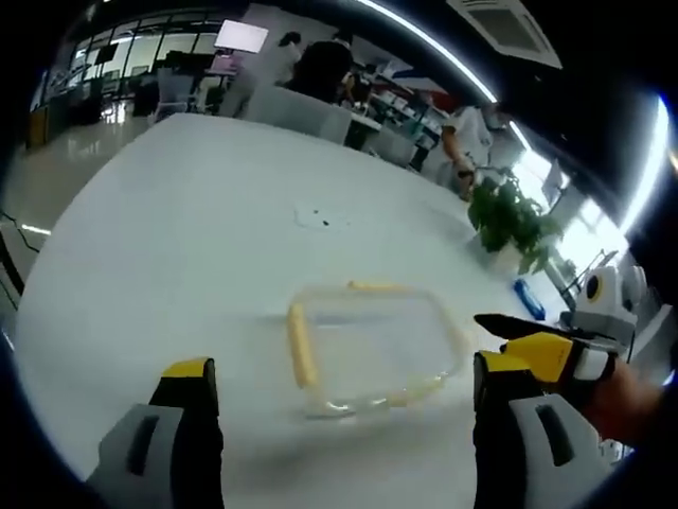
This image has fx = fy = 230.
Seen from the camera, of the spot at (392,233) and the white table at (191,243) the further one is the spot at (392,233).
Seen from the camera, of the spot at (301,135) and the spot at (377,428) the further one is the spot at (301,135).
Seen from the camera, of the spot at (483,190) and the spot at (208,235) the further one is the spot at (483,190).
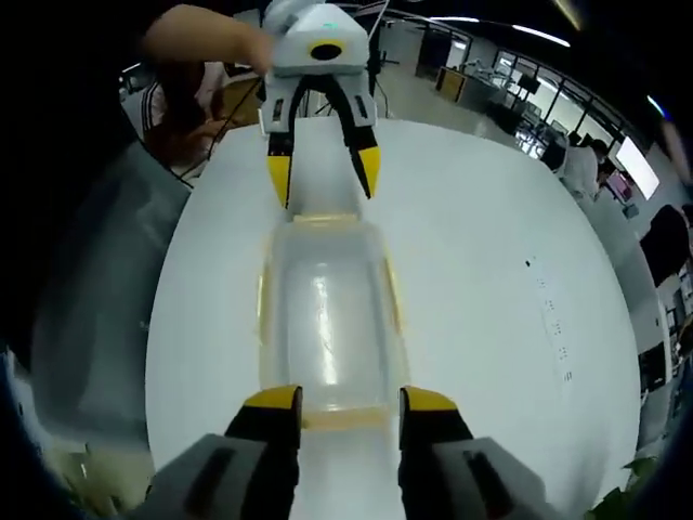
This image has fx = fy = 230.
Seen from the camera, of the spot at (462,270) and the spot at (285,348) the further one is the spot at (462,270).
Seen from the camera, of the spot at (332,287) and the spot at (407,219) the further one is the spot at (407,219).
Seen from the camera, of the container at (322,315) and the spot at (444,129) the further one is the spot at (444,129).
